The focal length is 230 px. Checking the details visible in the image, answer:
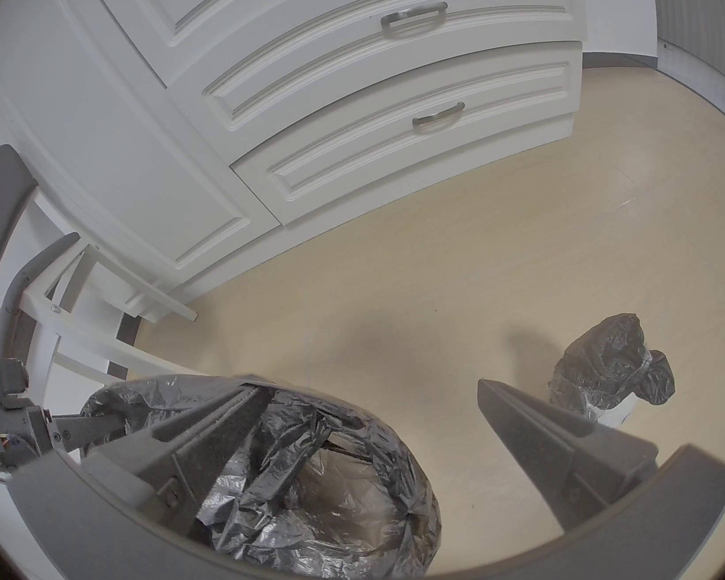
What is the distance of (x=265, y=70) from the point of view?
0.24 meters

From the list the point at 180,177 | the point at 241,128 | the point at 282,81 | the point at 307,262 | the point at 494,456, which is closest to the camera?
the point at 494,456

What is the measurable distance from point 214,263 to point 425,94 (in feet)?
2.12

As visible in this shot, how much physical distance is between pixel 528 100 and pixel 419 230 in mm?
385

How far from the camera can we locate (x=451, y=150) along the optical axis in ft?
1.38

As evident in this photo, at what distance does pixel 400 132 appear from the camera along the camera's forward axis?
0.37m

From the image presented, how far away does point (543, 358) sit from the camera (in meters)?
0.26

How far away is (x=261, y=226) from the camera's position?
1.630ft

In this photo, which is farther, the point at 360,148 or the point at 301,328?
the point at 301,328

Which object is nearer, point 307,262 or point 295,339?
point 295,339

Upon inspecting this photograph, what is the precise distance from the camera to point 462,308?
13.51 inches

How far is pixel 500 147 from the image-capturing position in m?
0.42

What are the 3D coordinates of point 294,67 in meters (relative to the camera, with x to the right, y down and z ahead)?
(-0.106, -0.333, 0.245)

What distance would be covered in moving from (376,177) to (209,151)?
1.106 feet

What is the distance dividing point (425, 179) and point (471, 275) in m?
0.26

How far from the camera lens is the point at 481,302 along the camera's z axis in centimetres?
33.4

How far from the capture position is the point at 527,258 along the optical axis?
33.0 centimetres

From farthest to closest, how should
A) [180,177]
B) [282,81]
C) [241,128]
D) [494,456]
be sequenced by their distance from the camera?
[180,177] > [241,128] > [282,81] > [494,456]

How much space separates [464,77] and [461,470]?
2.024 ft

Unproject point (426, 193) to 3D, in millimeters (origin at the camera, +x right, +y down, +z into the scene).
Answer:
(149, -222, 490)

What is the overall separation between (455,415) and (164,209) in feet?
2.22

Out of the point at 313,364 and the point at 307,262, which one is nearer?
the point at 313,364

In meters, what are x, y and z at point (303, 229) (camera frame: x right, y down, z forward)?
(-0.146, -0.148, 0.540)
